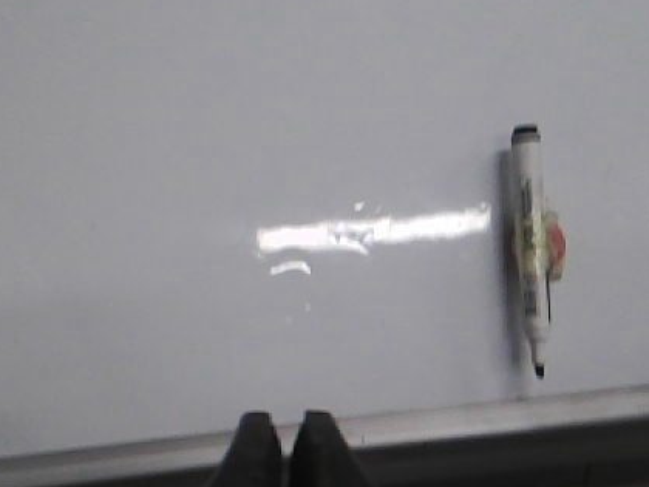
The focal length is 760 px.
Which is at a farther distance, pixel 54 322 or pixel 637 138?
pixel 637 138

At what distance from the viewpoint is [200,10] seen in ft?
1.340

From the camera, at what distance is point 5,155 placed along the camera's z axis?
39.2 cm

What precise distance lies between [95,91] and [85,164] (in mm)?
39

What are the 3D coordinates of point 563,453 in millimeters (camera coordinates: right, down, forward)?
(141, 125, 462)

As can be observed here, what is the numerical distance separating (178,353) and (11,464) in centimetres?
10.3

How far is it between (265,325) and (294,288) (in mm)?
26

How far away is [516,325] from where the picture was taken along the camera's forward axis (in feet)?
1.397

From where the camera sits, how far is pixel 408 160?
1.382 ft

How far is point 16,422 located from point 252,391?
12.4cm

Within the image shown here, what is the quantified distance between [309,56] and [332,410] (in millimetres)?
193

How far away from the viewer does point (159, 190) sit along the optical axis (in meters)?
0.403

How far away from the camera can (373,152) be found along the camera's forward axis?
41.9 cm

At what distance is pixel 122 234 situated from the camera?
0.400 meters

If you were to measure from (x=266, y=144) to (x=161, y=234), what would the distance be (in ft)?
0.244

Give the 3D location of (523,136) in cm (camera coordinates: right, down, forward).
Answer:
(10.5, -5.6, 41.1)

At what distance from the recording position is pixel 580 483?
1.671 ft

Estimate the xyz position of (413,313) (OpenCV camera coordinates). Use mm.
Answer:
(49, 38, 419)

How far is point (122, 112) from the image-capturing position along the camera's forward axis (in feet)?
1.315

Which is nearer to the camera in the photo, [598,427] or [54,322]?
[54,322]
